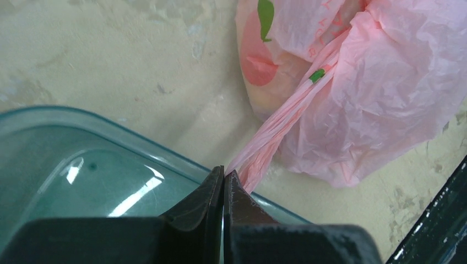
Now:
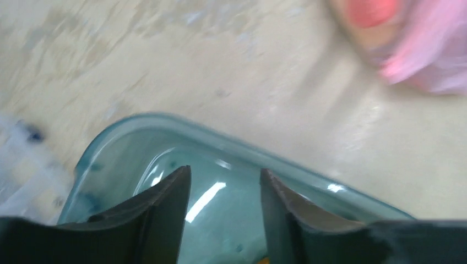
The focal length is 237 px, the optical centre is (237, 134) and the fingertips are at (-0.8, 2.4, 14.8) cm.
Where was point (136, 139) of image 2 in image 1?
[43, 134]
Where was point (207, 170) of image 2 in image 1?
[134, 175]
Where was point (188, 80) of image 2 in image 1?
[123, 68]
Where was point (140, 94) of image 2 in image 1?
[55, 75]
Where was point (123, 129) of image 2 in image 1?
[25, 120]
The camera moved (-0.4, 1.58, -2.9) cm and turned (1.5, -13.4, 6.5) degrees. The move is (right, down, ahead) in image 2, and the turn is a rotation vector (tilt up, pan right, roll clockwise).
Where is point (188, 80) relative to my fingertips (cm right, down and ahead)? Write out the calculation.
In image 1: (123, 68)
Lens distortion: small
Without the rotation = (123, 68) rotated by (-1.5, 13.4, -6.5) degrees = (180, 89)
Parallax in y = 89 − 80 = 9 px, too small to triangulate
Depth ≈ 30.6 cm
Right of the camera = (x − centre x) × depth / focal length = (188 − 237) × 30.6 / 237 = -6.3 cm
Down from the camera = (y − centre y) × depth / focal length = (80 − 134) × 30.6 / 237 = -7.0 cm
From the fingertips = (right, down, depth) − fingertips = (-6.3, -7.0, 30.6) − (-0.8, 2.4, 14.8) = (-5.5, -9.4, 15.8) cm
Between the fingers? no
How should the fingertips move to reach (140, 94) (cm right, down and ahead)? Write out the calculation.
In image 1: (55, 75)
Lens distortion: small, but the parallax is too slight for a reliable depth
Depth ≈ 30.9 cm
Right of the camera = (x − centre x) × depth / focal length = (140 − 237) × 30.9 / 237 = -12.6 cm
Down from the camera = (y − centre y) × depth / focal length = (94 − 134) × 30.9 / 237 = -5.2 cm
From the fingertips = (right, down, depth) − fingertips = (-12.6, -5.2, 30.9) − (-0.8, 2.4, 14.8) = (-11.8, -7.6, 16.1) cm
Between the fingers? no
